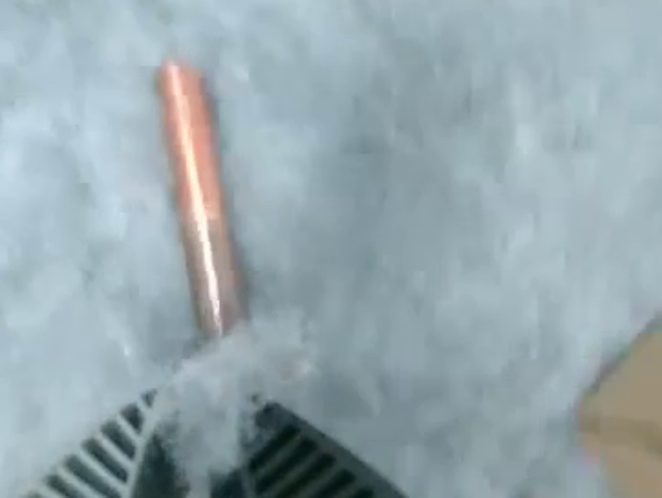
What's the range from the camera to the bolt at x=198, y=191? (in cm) About 15.2 cm.
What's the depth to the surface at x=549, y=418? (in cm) About 18.7 cm.
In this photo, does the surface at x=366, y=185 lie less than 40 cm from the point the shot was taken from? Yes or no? Yes.
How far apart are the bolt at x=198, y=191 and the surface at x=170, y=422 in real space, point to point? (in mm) About 52 mm.
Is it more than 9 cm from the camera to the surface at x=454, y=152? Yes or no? Yes.
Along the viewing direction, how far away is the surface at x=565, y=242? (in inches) About 7.5 in.
